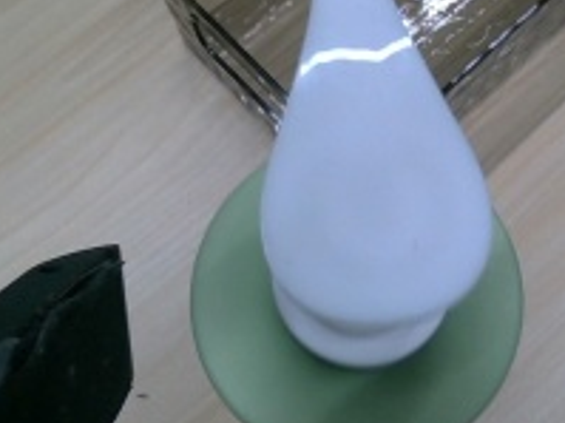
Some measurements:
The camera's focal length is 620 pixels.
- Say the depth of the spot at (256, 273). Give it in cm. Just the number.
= 14.4
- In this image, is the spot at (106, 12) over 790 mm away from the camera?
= no
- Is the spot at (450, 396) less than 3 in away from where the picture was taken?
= no
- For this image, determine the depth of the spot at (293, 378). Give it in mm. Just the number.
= 138
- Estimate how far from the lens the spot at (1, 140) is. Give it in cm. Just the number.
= 37.1
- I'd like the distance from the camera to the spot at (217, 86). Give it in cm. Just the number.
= 36.7
